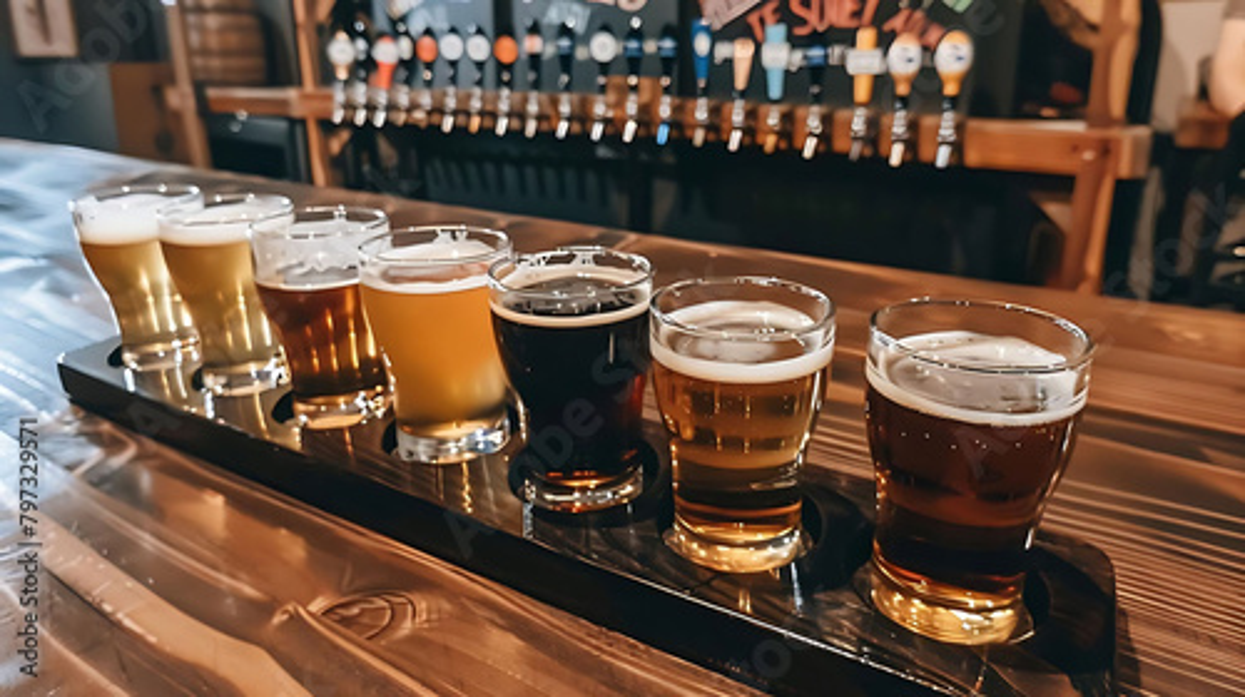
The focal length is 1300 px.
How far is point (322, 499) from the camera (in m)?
0.501
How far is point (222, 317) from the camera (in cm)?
58.8
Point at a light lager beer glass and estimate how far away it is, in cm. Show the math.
Position in the image: (740, 411)
Opposite edges: (735, 571), (745, 277)
Size in pixels = sqrt((745 - 735)**2 + (571 - 277)**2) = 294 px
Physical size ~ 9.8 cm
Depth = focal length * physical size / size in pixels = 1300 * 9.8 / 294 = 43.3 cm
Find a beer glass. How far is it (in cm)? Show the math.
Position in the image: (967, 456)
Opposite edges: (942, 638), (987, 302)
Size in pixels = sqrt((987 - 942)**2 + (638 - 302)**2) = 339 px
Physical size ~ 10.4 cm
Depth = focal length * physical size / size in pixels = 1300 * 10.4 / 339 = 39.9 cm
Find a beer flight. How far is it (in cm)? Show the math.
Position in the image: (601, 364)
Opposite edges: (85, 252), (1049, 484)
Size in pixels = sqrt((1049 - 85)**2 + (484 - 252)**2) = 992 px
Physical size ~ 35.8 cm
Depth = focal length * physical size / size in pixels = 1300 * 35.8 / 992 = 46.9 cm
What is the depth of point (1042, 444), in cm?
39.1
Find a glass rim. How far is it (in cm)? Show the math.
Position in the image: (979, 367)
Opposite edges: (870, 327), (1096, 347)
Size in pixels = sqrt((1096 - 870)**2 + (347 - 327)**2) = 227 px
Physical size ~ 6.8 cm
Depth = focal length * physical size / size in pixels = 1300 * 6.8 / 227 = 38.9 cm
